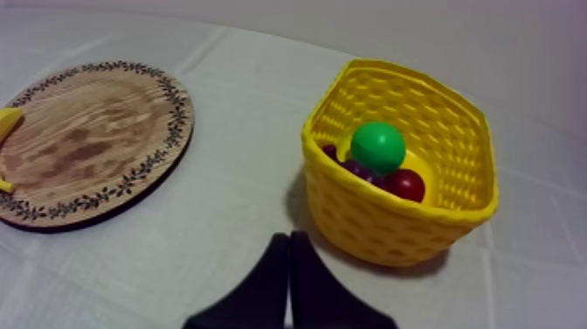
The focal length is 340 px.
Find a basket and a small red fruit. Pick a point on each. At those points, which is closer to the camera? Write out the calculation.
Basket: pixel (394, 228), depth ≈ 25.2 cm
Small red fruit: pixel (403, 185), depth ≈ 33.6 cm
Depths: 25.2 < 33.6
Answer: basket
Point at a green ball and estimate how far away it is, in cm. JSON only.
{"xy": [377, 146], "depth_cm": 35.6}
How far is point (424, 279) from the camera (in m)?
0.306
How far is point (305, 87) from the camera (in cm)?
49.7
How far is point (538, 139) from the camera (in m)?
0.560
